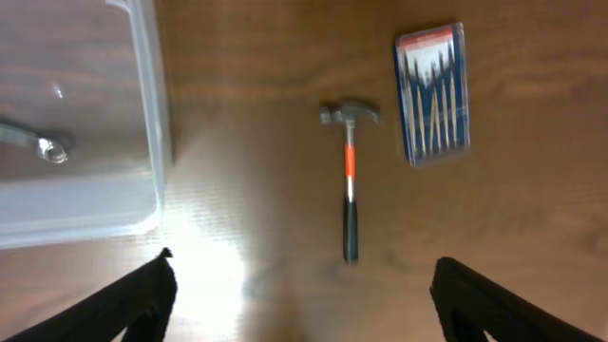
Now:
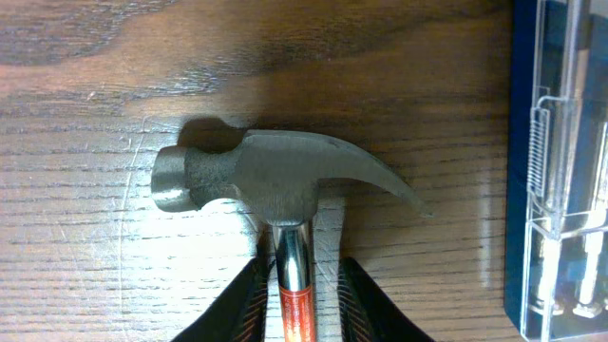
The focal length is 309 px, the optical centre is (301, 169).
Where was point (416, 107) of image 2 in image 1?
[377, 97]
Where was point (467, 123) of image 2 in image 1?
[389, 101]
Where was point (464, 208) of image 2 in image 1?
[391, 125]
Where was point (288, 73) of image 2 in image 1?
[347, 89]
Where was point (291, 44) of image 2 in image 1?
[348, 82]
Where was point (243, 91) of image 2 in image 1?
[336, 94]
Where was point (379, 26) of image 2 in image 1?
[367, 78]
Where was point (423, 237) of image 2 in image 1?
[381, 134]
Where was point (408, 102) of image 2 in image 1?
[375, 96]
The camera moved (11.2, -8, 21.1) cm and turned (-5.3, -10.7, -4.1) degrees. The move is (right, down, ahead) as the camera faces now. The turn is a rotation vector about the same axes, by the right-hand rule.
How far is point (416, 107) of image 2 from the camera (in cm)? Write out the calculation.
In image 1: (377, 97)
Lens distortion: small
With the camera's turn undone = (377, 97) rotated by (5.3, 10.7, 4.1) degrees = (452, 68)
Shift in y = 68 − 107 = -39 px
Pixels from centre = 68 − 169 = -101 px
Depth = (focal length × move down − pixels from centre × move ahead) ÷ shift = (309 × (-8) − (-101) × 21.1) ÷ (-39) = (-2472 − (-2131.1)) ÷ (-39) = -340.9 ÷ (-39) = 8.7 cm
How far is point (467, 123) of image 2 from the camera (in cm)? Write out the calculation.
In image 1: (389, 101)
Lens distortion: small
With the camera's turn undone = (389, 101) rotated by (5.3, 10.7, 4.1) degrees = (465, 73)
Shift in y = 73 − 123 = -50 px
Pixels from centre = 73 − 169 = -96 px
Depth = (focal length × move down − pixels from centre × move ahead) ÷ shift = (309 × (-8) − (-96) × 21.1) ÷ (-50) = (-2472 − (-2025.6)) ÷ (-50) = -446.4 ÷ (-50) = 8.9 cm
